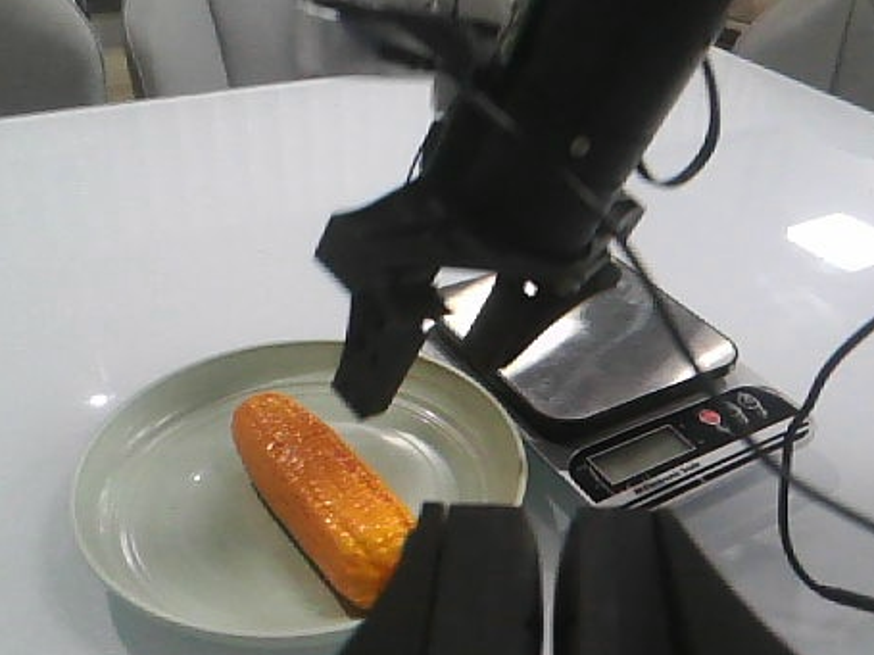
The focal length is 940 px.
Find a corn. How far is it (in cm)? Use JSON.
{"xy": [342, 515], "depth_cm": 38.0}
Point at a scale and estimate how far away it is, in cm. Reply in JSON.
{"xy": [607, 404], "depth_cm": 47.3}
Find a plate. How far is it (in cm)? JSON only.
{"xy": [175, 531], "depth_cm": 41.4}
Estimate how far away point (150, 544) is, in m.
0.41
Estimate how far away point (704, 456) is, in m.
0.47
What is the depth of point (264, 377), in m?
0.50
